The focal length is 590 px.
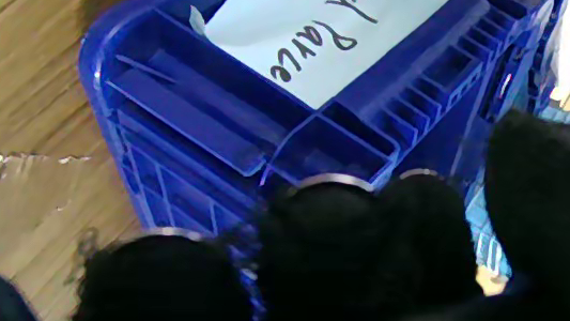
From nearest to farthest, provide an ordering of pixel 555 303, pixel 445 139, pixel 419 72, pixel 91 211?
pixel 555 303, pixel 419 72, pixel 91 211, pixel 445 139

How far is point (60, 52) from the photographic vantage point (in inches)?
10.95

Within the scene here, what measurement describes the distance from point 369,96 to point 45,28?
0.132 metres

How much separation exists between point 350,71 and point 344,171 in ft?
0.225

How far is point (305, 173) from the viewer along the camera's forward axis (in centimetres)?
23.2

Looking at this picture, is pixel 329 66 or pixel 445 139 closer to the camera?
pixel 329 66

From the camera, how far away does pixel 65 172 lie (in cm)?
32.2

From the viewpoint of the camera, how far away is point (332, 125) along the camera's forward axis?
23.5 cm

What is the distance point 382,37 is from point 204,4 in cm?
8.4

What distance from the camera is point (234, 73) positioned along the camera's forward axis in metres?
0.255

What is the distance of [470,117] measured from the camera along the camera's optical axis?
385 millimetres

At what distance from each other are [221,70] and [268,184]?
0.055 metres

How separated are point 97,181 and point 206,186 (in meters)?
0.115

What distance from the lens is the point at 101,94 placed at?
27.5 cm

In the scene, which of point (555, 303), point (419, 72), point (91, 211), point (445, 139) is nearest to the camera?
point (555, 303)

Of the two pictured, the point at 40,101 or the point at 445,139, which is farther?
the point at 445,139

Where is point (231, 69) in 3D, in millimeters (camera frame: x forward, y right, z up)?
(256, -20, 37)

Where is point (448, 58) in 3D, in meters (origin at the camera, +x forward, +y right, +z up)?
(0.269, 0.077, 0.048)

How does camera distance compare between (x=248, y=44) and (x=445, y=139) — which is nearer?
(x=248, y=44)

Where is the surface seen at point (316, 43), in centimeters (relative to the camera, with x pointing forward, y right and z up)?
(28.8, 1.7, 5.6)

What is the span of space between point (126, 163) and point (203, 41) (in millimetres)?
71

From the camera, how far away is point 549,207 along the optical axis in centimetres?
8.0

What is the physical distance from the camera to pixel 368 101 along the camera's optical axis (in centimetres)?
24.8
